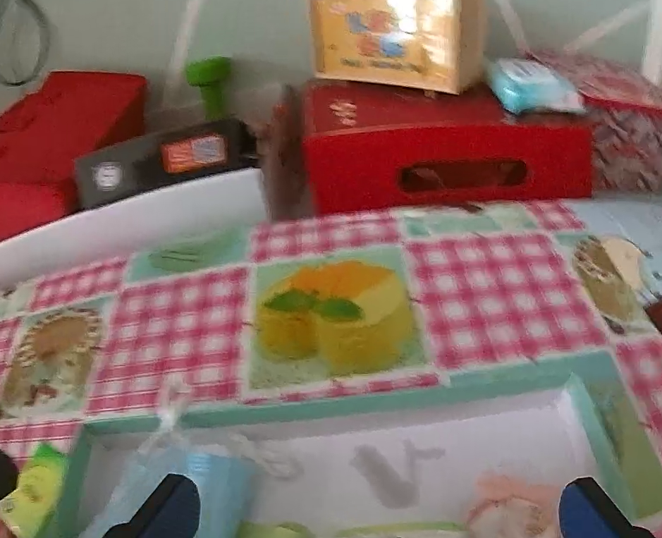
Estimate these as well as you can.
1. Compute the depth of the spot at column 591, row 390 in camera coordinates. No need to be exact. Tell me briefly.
Measured from the camera, the spot at column 591, row 390 is 9 in away.
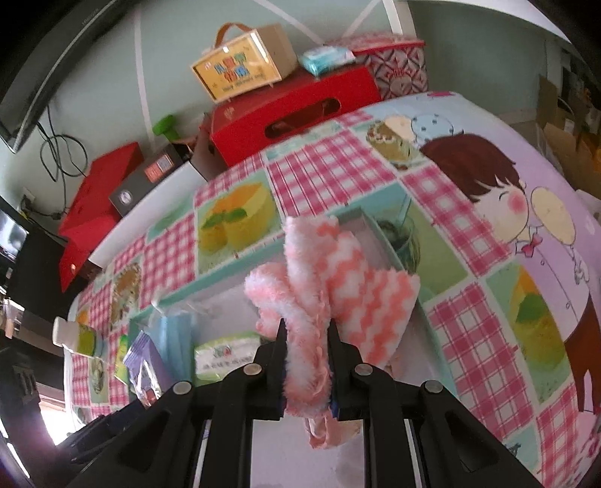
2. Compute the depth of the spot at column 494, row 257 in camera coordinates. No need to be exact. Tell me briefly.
Measured from the camera, the spot at column 494, row 257 is 5 in away.
